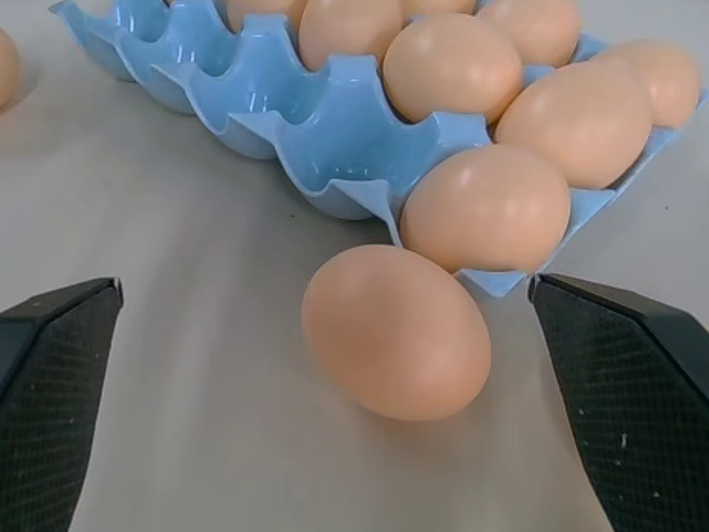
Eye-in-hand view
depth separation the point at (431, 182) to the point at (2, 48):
4.9 cm.
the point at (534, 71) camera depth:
23.3 cm.
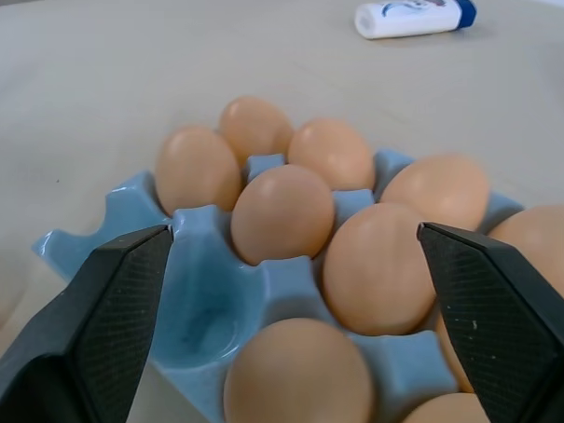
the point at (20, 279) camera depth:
17.7 cm.
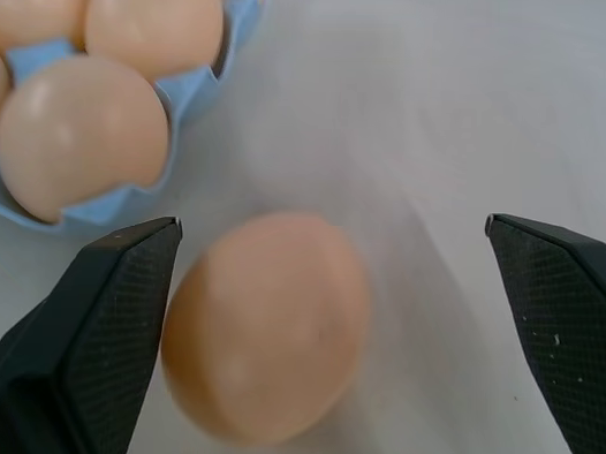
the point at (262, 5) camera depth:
17.0 cm.
